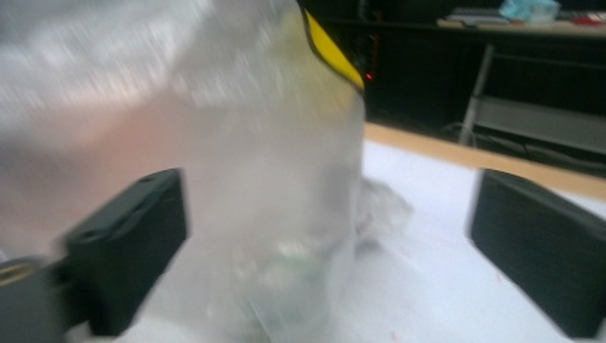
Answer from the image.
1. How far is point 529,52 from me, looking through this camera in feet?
4.3
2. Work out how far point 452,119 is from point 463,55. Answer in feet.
1.1
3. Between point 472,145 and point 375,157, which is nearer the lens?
point 375,157
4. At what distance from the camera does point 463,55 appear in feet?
5.0
